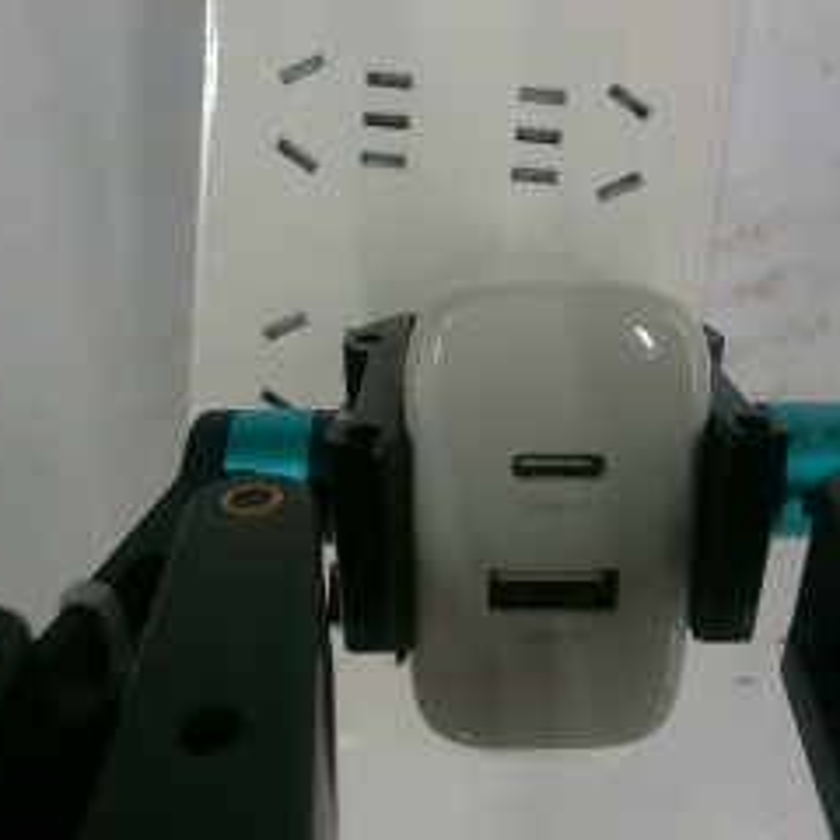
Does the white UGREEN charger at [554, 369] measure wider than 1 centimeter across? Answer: yes
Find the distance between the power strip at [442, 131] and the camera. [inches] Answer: 4.9 inches
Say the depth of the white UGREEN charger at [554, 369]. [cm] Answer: 8.6 centimeters
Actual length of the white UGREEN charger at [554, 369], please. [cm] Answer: 5.8 centimeters
